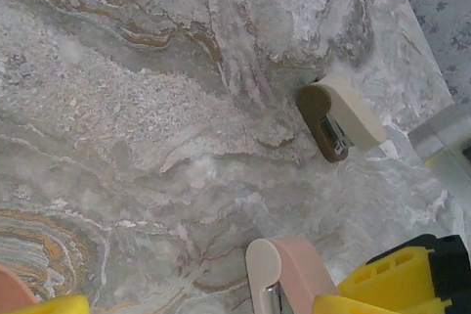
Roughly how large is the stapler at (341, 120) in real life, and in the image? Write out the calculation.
True span ~ 5.4 cm
Edges: (320, 79), (355, 145)
Span in the image = sqrt((355 - 320)**2 + (145 - 79)**2) = 75 px
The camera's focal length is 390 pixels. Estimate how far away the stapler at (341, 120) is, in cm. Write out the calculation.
Depth = focal length * true span / span in the image = 390 * 5.4 / 75 = 28.1 cm
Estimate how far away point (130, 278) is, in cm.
17.9
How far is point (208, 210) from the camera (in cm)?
21.6
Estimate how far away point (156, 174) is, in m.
0.20
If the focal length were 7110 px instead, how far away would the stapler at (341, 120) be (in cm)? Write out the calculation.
Depth = focal length * true span / span in the image = 7110 * 5.4 / 75 = 511.9 cm
